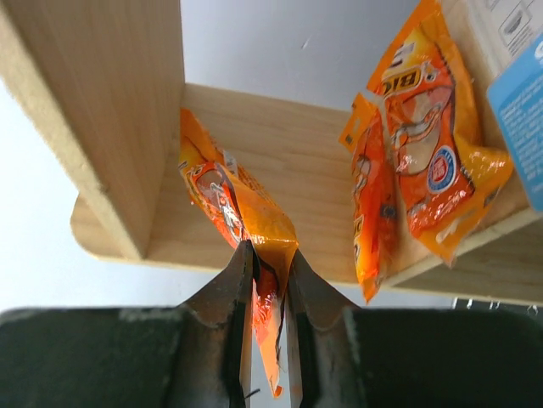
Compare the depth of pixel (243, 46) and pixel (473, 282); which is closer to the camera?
Should be pixel (473, 282).
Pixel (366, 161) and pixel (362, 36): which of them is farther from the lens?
It would be pixel (362, 36).
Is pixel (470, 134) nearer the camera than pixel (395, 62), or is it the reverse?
Pixel (470, 134) is closer to the camera.
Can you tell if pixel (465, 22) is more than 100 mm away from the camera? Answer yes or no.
yes
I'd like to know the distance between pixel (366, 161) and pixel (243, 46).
roughly 293 mm
